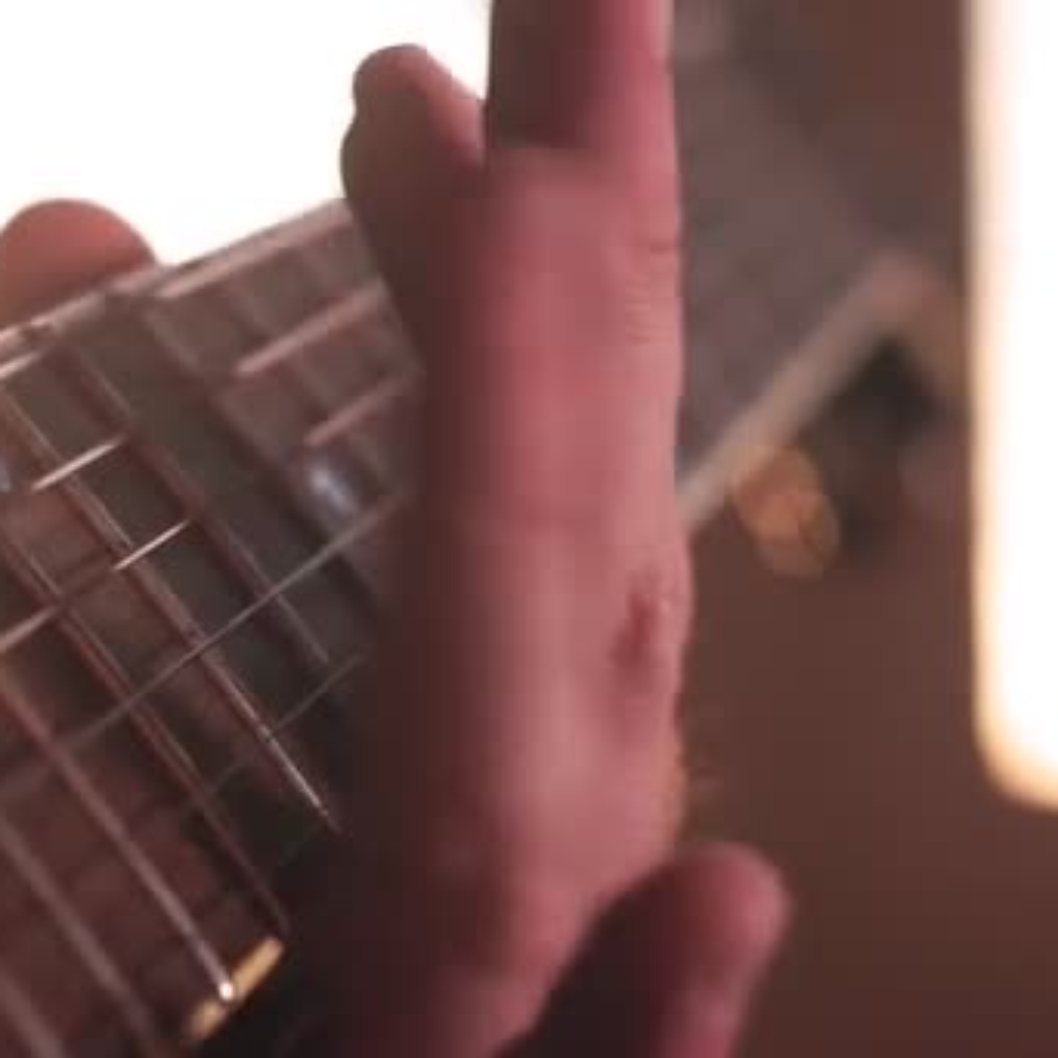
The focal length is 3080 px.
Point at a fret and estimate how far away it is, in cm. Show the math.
Pixel: (150, 716)
Edge pixels: (38, 369), (224, 1000)
Span in pixels = √((224 - 38)² + (1000 - 369)²) = 658 px
True span ≈ 5.0 cm
Depth = focal length · true span / span in pixels = 3080 · 5.0 / 658 = 23.4 cm
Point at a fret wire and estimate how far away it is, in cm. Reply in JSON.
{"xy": [116, 669], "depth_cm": 22.6}
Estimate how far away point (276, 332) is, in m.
0.27
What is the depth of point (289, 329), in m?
0.27
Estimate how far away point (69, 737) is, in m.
0.22
